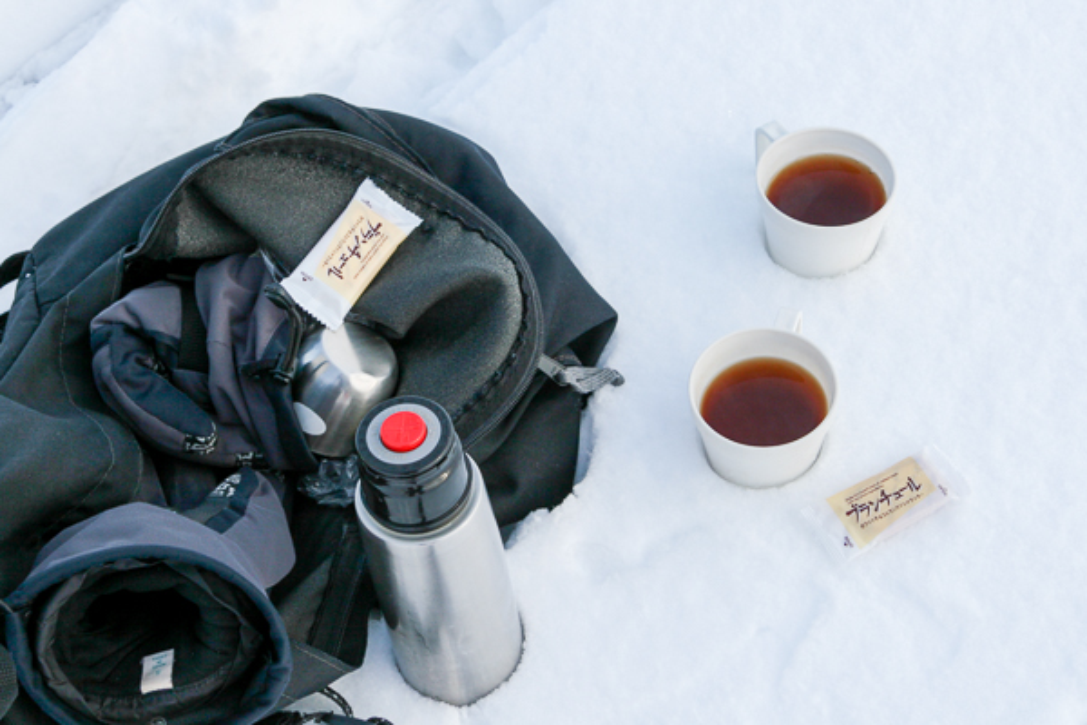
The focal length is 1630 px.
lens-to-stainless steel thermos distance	77.8cm
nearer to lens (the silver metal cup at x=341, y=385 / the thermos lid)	the thermos lid
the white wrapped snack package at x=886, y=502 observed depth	88.1cm
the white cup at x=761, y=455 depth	86.6cm
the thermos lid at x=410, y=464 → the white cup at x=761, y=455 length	22.3cm
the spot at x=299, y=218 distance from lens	92.7cm
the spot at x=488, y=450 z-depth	91.9cm
